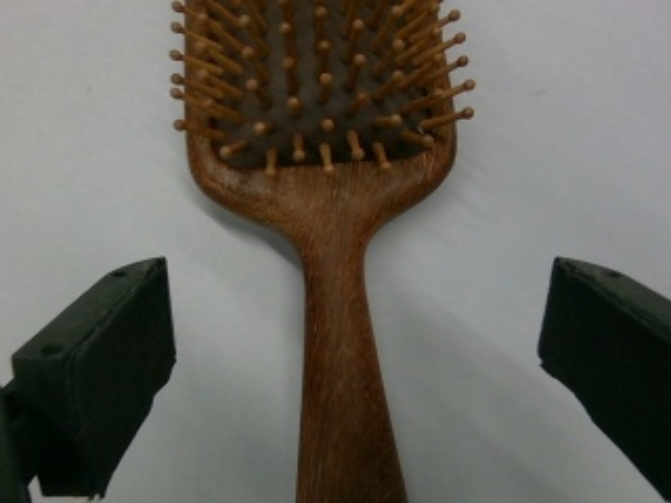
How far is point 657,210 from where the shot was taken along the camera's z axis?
15.6cm

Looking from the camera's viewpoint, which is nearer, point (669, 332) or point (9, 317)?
point (669, 332)

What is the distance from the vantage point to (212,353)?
5.31 inches

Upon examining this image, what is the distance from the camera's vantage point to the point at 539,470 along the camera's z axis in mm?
133

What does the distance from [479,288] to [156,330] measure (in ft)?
0.33

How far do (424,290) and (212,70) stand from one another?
89 mm

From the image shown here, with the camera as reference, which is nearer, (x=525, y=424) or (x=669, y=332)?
(x=669, y=332)

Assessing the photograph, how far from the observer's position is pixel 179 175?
0.15 m

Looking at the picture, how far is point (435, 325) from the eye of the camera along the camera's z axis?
14.2 cm

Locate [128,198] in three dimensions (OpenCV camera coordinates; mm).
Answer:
(-67, -17, 145)

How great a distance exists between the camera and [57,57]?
156 millimetres

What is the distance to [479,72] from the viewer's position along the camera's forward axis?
16.5cm

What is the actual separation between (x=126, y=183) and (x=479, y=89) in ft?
0.41

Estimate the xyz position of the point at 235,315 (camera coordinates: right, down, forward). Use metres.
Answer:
(-0.031, 0.020, 0.138)

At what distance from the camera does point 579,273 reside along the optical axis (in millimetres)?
87

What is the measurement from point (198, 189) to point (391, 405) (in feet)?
0.30

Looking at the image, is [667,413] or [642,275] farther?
[642,275]

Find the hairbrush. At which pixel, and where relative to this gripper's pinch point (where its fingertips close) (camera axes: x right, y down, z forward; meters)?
(334, 210), offset (-0.004, -0.020, 0.019)
